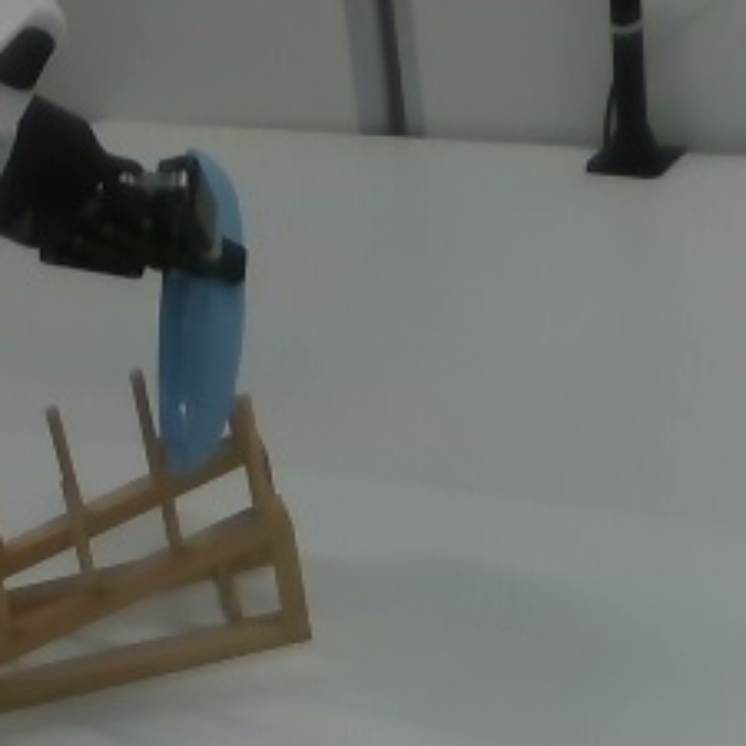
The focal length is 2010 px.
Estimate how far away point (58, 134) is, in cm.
102.3
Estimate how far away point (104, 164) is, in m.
1.041
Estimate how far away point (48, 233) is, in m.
1.041
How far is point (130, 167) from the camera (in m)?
1.051
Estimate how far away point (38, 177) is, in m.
1.015
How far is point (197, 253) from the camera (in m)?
1.118
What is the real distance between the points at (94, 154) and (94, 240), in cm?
6.2
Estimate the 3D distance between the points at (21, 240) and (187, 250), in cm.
10.0
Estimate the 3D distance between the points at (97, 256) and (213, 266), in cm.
6.5
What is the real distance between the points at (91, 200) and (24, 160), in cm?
5.6
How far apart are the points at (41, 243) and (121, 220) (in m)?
0.047
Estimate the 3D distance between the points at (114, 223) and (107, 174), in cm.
3.2
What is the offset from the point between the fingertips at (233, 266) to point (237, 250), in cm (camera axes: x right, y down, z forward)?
0.3, -0.7, -1.8
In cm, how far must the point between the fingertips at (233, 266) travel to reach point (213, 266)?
2.6
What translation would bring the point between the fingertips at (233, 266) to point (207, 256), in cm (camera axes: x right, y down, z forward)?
-1.3, -0.2, -2.6
